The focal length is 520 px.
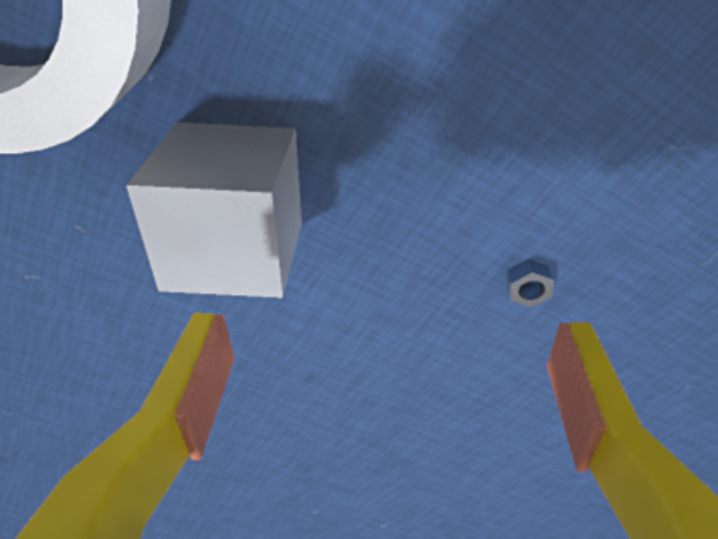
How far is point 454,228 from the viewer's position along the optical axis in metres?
0.192

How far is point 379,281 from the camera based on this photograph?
0.697ft

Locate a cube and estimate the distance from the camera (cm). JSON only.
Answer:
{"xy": [220, 208], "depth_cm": 14.5}

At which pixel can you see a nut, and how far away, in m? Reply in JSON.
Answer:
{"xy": [533, 289], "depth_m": 0.206}

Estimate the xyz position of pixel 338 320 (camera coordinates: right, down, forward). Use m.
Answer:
(-0.009, 0.022, 0.229)

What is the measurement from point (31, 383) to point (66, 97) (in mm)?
189

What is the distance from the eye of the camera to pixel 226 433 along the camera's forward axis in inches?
11.60

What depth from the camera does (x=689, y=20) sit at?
5.45 inches

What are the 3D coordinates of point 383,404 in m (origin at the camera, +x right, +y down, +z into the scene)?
(0.013, 0.068, 0.268)

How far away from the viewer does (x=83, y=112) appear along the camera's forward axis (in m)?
0.145

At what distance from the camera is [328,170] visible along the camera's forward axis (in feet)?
0.589

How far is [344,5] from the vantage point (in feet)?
0.470

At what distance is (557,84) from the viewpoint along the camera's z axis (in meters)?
0.154
